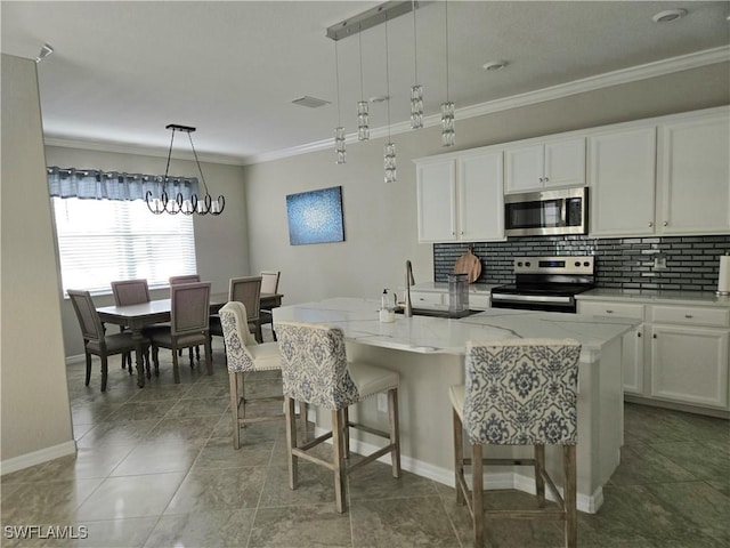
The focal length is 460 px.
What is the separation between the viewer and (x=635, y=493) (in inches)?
94.9

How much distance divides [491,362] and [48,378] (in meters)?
2.93

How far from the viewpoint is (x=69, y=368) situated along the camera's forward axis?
17.6 feet

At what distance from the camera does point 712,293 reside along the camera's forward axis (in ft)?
11.3

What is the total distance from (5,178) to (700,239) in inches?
194

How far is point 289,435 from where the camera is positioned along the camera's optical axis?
8.50 feet

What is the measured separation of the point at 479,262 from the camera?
15.8 feet

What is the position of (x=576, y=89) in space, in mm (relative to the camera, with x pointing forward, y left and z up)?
(4070, -1871, 1629)

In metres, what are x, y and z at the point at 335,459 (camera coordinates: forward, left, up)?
(2.33, 0.15, -0.94)

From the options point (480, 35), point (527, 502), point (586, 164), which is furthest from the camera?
point (586, 164)

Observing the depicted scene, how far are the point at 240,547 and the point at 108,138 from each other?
205 inches

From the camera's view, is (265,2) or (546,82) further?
(546,82)

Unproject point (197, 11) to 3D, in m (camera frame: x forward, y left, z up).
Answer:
(2.61, 0.95, 1.48)

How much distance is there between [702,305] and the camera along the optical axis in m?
3.19

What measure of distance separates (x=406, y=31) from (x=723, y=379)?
10.4 feet

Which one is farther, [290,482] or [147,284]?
[147,284]

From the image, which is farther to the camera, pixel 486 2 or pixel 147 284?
pixel 147 284

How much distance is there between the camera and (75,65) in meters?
3.34

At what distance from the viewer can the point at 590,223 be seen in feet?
12.6

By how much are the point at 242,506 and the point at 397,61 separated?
10.2 feet

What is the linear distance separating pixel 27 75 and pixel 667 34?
4.23 m

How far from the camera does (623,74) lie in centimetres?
380

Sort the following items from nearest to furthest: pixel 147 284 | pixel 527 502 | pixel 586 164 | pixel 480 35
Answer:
pixel 527 502
pixel 480 35
pixel 586 164
pixel 147 284
